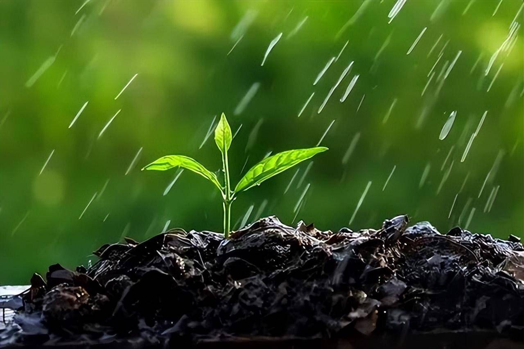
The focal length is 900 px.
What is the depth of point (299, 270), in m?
0.357
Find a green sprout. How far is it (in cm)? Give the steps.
Position in the image: (247, 179)
Opposite edges: (142, 169), (326, 149)
Size in the image = √((326 - 142)² + (169 - 149)²) = 185 px
Actual size ≈ 8.3 cm
Depth = focal length · actual size / size in the image = 900 · 8.3 / 185 = 40.4 cm
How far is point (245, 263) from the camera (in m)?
0.369
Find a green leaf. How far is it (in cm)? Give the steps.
Position in the image: (275, 166)
Opposite edges: (235, 188), (324, 146)
Size in the image = √((324 - 235)² + (188 - 146)²) = 98 px
Actual size ≈ 4.4 cm
Depth = focal length · actual size / size in the image = 900 · 4.4 / 98 = 40.4 cm
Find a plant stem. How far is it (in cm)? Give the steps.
Position in the image: (226, 196)
Opposite edges: (226, 151), (227, 238)
Size in the image = √((227 - 226)² + (238 - 151)²) = 87 px
Actual size ≈ 3.9 cm
Depth = focal length · actual size / size in the image = 900 · 3.9 / 87 = 40.3 cm
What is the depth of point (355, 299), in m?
0.346
